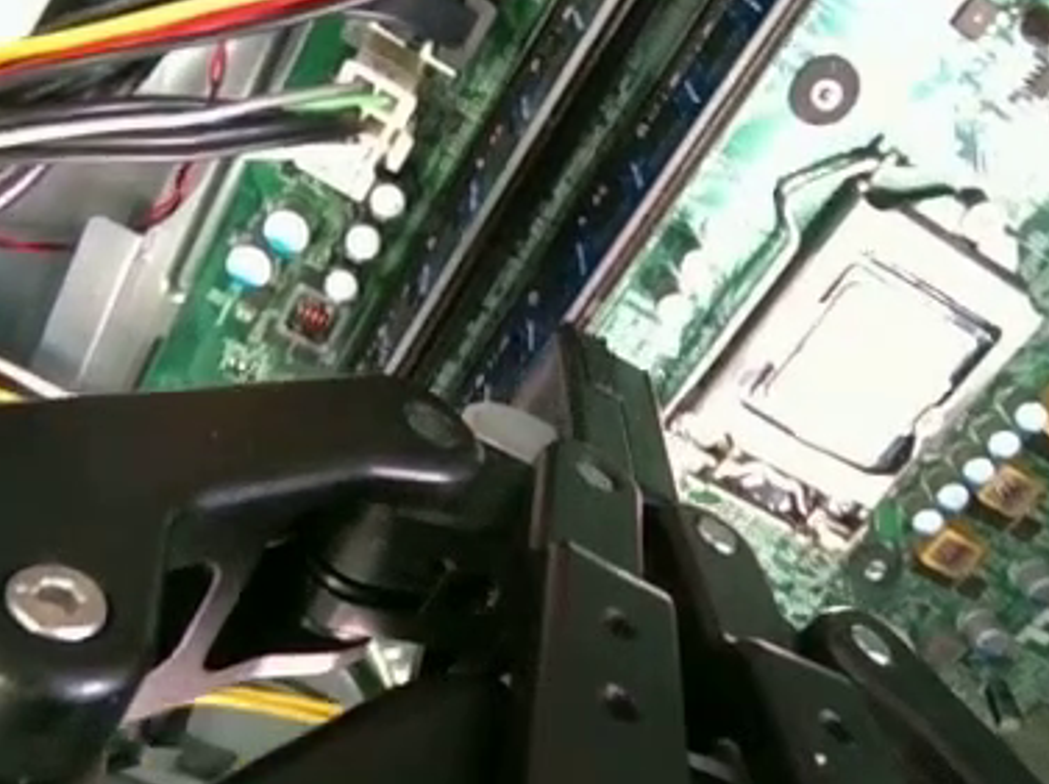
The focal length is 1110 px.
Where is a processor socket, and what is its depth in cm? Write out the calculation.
Position in the image: (886, 326)
Endpoints: (762, 469), (959, 242)
Size in the image = sqrt((959 - 762)^2 + (469 - 242)^2) = 301 px
True size ≈ 5.6 cm
Depth = focal length * true size / size in the image = 1110 * 5.6 / 301 = 20.7 cm
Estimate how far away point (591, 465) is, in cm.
12.5
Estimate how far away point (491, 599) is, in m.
0.112
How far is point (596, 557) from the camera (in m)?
0.104
